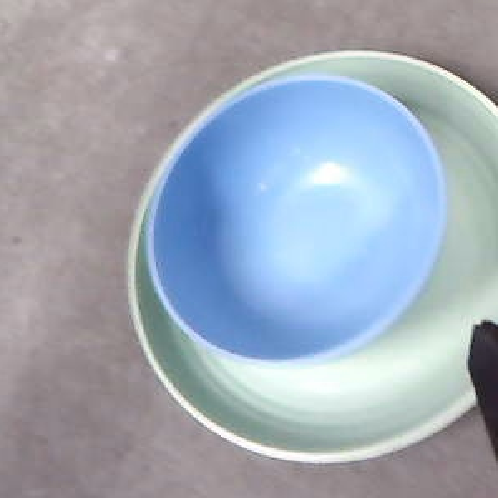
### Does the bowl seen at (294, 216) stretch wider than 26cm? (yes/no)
No.

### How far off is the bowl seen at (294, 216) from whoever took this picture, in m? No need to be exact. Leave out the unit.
0.38

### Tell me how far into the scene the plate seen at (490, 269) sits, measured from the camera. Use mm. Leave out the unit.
334

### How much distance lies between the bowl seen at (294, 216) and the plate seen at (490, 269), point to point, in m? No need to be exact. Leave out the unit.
0.10

